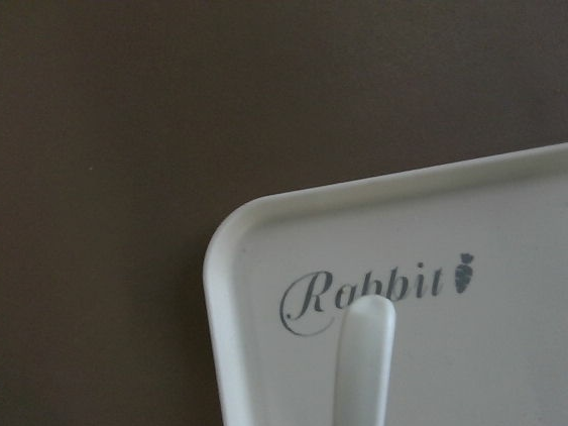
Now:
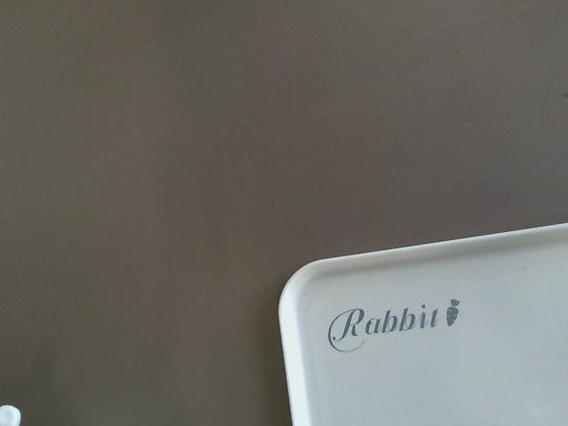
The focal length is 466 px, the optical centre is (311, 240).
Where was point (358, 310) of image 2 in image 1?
[324, 273]
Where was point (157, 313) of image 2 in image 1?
[25, 288]
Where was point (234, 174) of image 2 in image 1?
[139, 79]
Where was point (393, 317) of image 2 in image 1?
[376, 282]
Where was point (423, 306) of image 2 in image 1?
[419, 265]
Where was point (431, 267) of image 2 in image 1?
[431, 205]
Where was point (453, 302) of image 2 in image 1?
[464, 258]
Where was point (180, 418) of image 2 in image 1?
out of view
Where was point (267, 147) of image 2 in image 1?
[187, 39]
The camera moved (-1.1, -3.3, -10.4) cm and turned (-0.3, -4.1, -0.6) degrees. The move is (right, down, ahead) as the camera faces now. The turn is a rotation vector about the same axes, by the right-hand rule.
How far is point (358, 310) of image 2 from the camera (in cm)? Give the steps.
In image 1: (324, 273)
Lens distortion: small
With the camera's turn undone = (324, 273) rotated by (0.3, 4.1, 0.6) degrees = (357, 271)
Disparity in y = 271 - 310 = -39 px
Pixels from centre = 271 - 240 = 31 px
Depth = (focal length * move down - pixels from centre * move ahead) / disparity = (466 * (-3.3) - 31 * (-10.4)) / (-39) = (-1537.8 - (-322.4)) / (-39) = -1215.4 / (-39) = 31.2 cm
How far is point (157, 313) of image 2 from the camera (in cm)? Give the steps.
In image 1: (25, 288)
Lens distortion: small
With the camera's turn undone = (25, 288) rotated by (0.3, 4.1, 0.6) degrees = (69, 281)
Disparity in x = 69 - 157 = -88 px
Pixels from centre = 69 - 311 = -242 px
Depth = (focal length * move right - pixels from centre * move ahead) / disparity = (466 * (-1.1) - (-242) * (-10.4)) / (-88) = (-512.6 - 2516.8) / (-88) = -3029.4 / (-88) = 34.4 cm
